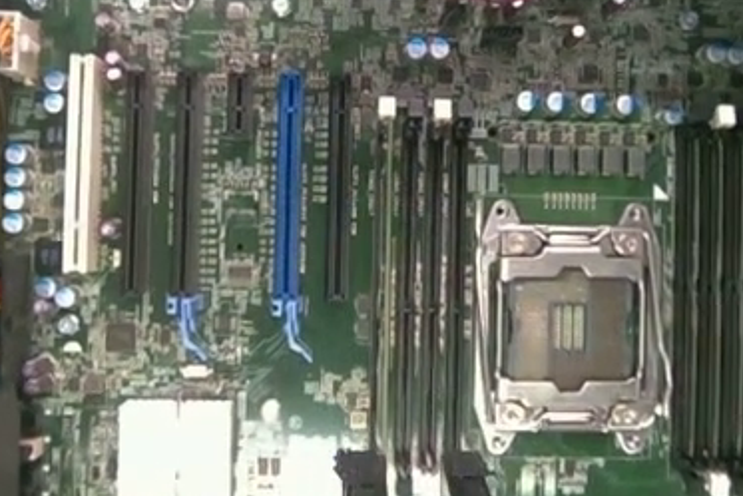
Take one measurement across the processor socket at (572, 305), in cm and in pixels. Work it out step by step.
Physical span ≈ 8.3 cm
Opposite edges: (572, 226), (572, 431)
Span in the image = 431 - 226 = 205 px
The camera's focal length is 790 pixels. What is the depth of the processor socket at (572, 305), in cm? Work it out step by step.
Distance from the camera = focal length * physical span / span in the image = 790 * 8.3 / 205 = 32.0 cm
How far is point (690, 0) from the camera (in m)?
0.33
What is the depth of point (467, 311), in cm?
32.2
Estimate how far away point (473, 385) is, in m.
0.32
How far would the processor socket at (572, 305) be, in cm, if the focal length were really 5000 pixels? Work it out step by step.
Distance from the camera = focal length * physical span / span in the image = 5000 * 8.3 / 205 = 202.4 cm
